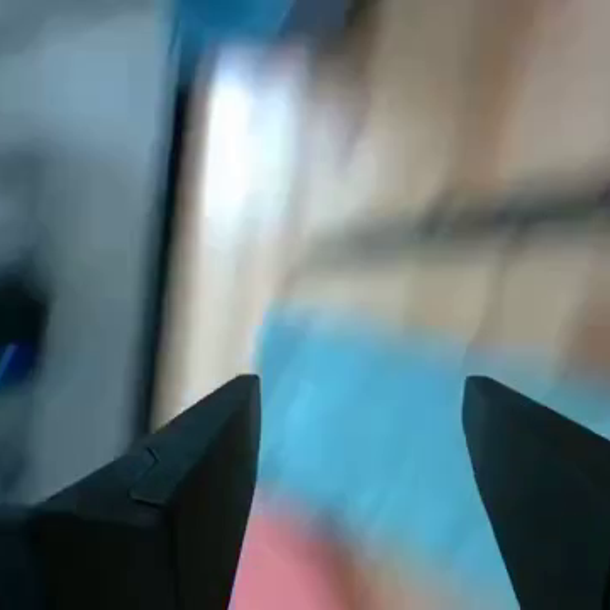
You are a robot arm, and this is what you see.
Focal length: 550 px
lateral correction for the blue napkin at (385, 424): right
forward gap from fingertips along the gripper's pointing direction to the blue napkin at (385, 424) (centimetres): 17.1
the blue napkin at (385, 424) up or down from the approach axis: down
